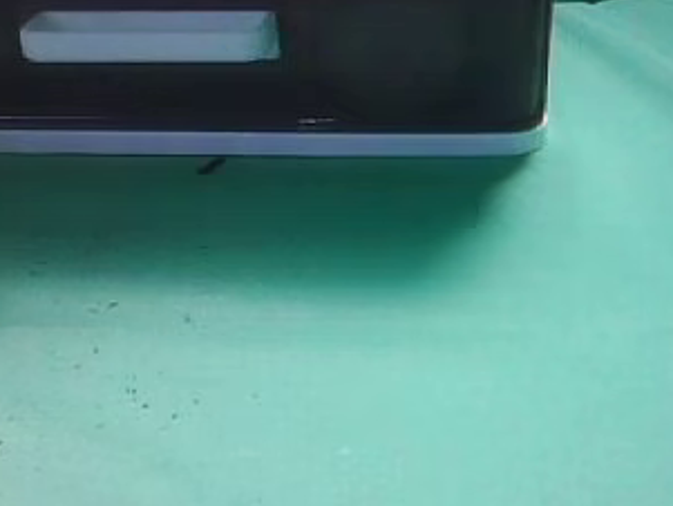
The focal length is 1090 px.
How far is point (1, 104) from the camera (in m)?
0.476
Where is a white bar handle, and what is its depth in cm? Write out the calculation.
Location: (57, 36)
Edge pixels: (21, 38), (278, 38)
Size in pixels = 278 - 21 = 257 px
Actual size: about 9.7 cm
Distance from the camera = focal length * actual size / size in pixels = 1090 * 9.7 / 257 = 41.1 cm
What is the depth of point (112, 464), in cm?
33.8
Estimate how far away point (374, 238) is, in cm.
44.3
